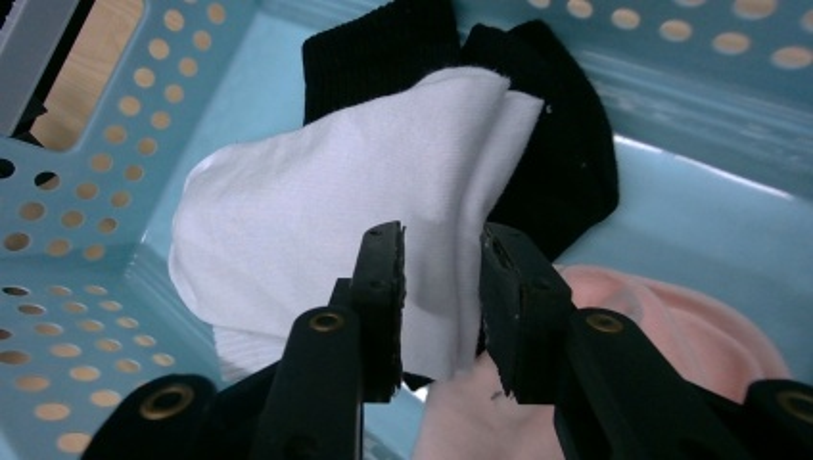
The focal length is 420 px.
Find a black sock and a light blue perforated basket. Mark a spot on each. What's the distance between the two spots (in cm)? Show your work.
Black sock: pixel (369, 58), depth ≈ 17.0 cm
Light blue perforated basket: pixel (698, 64), depth ≈ 13.0 cm
Offset across the image ≈ 10.9 cm
Depth offset = 17.0 - 13.0 = 4.0 cm
Straight-line distance = √(offset across the image² + depth offset²) = √(10.9² + 4.0²) = 11.6 cm
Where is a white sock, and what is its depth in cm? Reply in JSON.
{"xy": [286, 194], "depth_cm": 14.6}
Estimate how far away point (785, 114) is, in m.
0.127
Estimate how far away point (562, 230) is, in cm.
14.0
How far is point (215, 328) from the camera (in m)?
0.173
